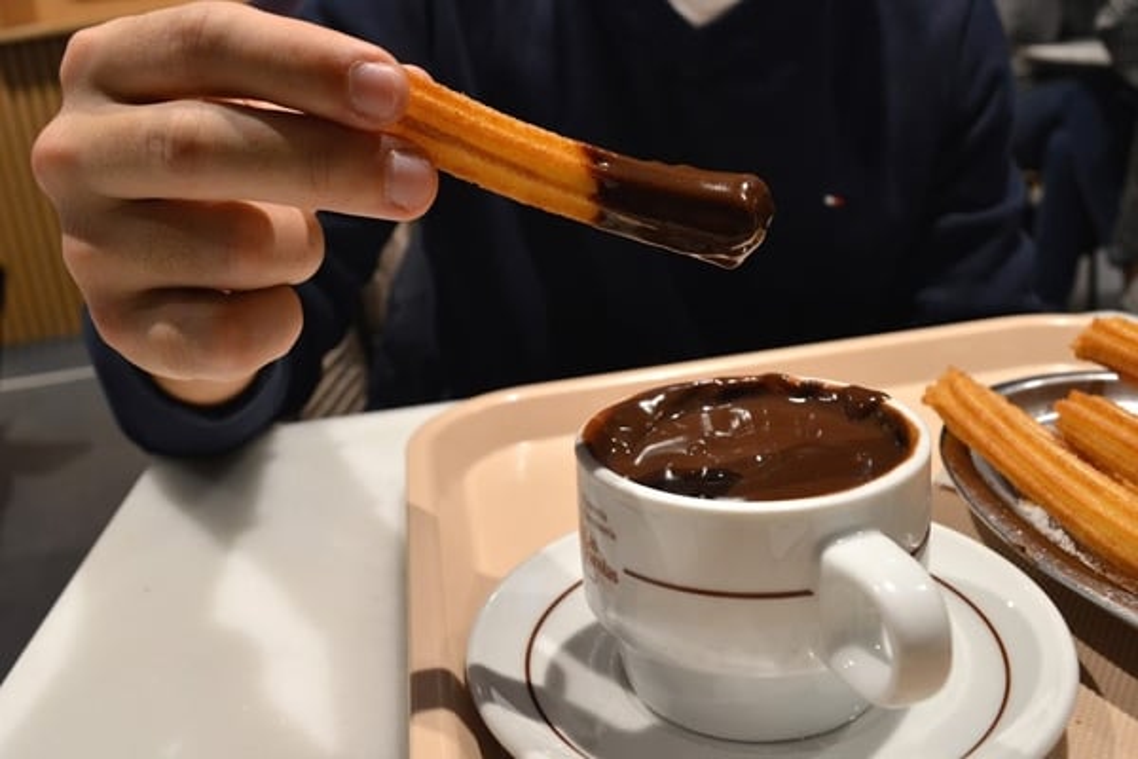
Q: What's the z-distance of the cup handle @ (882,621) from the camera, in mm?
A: About 409 millimeters
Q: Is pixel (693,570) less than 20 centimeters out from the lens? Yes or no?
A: No
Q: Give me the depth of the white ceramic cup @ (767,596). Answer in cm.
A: About 43.5 centimeters
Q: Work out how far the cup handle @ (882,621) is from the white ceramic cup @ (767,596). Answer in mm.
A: About 36 millimeters
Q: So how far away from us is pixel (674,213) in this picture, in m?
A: About 0.460 meters
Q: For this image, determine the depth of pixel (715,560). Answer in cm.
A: About 43.5 centimeters
